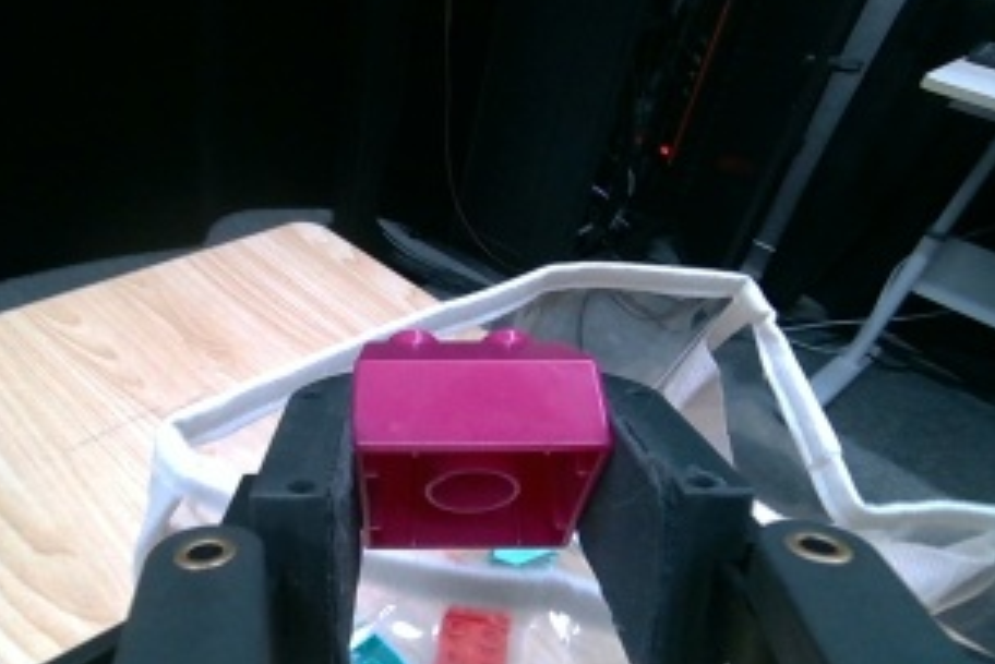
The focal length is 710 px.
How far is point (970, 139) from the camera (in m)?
1.58
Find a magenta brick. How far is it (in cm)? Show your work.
Location: (476, 449)
Endpoints: (355, 439), (610, 439)
Size in pixels = 610 - 355 = 255 px
True size ~ 3.2 cm
Distance from the camera = focal length * true size / size in pixels = 710 * 3.2 / 255 = 8.9 cm
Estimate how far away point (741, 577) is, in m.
0.07
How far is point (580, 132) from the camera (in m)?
1.54
